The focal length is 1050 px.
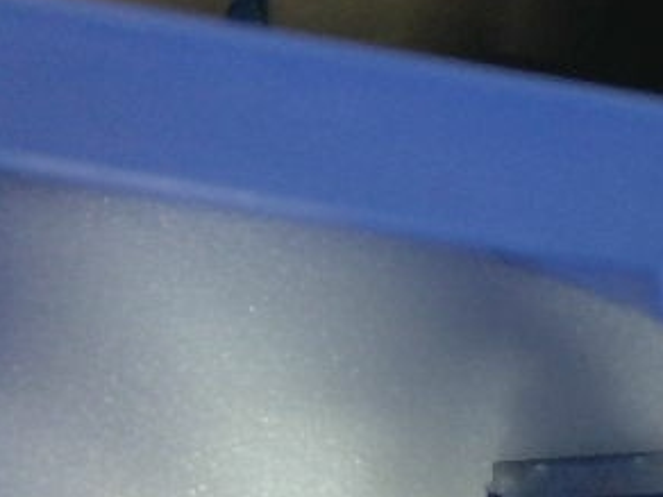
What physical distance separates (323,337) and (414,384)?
0.67 inches

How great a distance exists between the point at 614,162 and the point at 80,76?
0.111 feet

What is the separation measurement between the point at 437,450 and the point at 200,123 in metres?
0.119

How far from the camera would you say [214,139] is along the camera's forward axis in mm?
68

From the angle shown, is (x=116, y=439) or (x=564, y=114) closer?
(x=564, y=114)

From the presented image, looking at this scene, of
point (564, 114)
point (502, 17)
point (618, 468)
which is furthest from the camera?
point (502, 17)

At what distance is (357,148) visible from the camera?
0.067 metres

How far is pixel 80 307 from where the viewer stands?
0.596 ft

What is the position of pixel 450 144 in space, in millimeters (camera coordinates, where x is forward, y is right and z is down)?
(67, 8, -7)

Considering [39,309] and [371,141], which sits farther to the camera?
[39,309]

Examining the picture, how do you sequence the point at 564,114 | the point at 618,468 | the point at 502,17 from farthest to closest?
the point at 502,17
the point at 618,468
the point at 564,114

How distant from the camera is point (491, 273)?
17.5 centimetres

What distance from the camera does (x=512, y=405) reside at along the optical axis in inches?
6.90

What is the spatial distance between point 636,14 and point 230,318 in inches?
3.83

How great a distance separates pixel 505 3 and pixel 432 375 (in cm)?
7.6

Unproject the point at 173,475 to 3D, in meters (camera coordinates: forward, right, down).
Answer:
(0.181, -0.026, 0.038)

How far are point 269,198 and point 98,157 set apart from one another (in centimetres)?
1.1

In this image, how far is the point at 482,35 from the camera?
7.99 inches

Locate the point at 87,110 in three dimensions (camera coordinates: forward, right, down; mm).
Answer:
(68, -15, -9)

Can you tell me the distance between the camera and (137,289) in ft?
0.593

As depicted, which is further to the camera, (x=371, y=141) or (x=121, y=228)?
(x=121, y=228)

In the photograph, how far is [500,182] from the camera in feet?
0.218

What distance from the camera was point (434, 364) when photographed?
176mm
